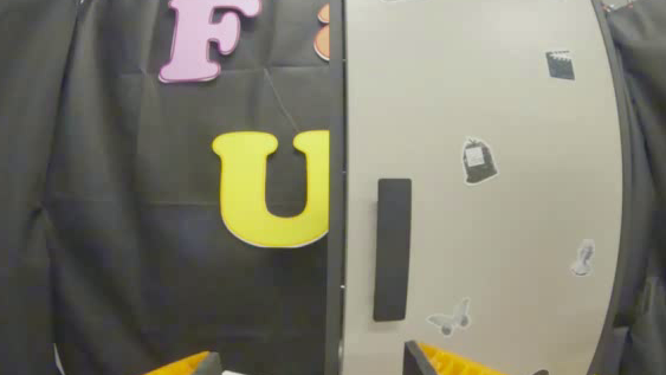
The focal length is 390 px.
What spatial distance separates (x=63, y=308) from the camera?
736 mm

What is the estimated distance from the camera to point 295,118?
2.816 feet

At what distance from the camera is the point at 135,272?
2.615 ft

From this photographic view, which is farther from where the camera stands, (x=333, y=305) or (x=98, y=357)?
(x=98, y=357)

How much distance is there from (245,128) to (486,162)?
2.047 feet

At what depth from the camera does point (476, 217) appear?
0.359 m

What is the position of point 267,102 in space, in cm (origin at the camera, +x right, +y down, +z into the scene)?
(-15.3, -22.9, 86.5)

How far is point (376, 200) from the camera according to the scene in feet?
1.176

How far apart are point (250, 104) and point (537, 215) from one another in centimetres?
70.2

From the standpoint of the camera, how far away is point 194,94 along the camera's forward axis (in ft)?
2.813

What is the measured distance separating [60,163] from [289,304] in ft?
2.286

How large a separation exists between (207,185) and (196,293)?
0.292 meters

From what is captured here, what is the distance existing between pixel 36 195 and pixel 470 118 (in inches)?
37.41

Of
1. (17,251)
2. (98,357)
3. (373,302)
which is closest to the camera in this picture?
(373,302)

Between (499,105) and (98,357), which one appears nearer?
(499,105)

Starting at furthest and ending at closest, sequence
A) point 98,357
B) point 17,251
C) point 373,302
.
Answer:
point 98,357 > point 17,251 > point 373,302

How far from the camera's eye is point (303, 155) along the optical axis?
845 mm

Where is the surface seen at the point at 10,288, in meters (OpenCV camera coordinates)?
(-0.730, 0.278, 0.601)

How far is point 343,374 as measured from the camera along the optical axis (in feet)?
1.185

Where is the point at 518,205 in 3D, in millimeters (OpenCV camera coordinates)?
(193, 23, 360)

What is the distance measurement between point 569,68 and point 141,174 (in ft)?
2.877

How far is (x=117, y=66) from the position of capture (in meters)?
0.841

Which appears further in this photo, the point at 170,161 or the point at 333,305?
the point at 170,161
